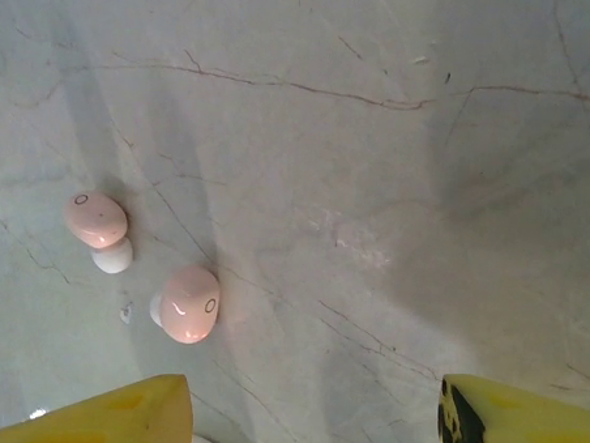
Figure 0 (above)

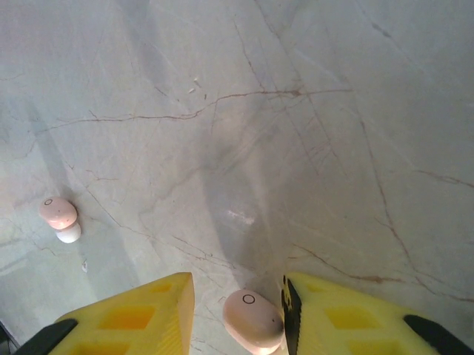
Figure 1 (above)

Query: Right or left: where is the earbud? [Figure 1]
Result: left
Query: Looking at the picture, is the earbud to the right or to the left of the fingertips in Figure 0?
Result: left
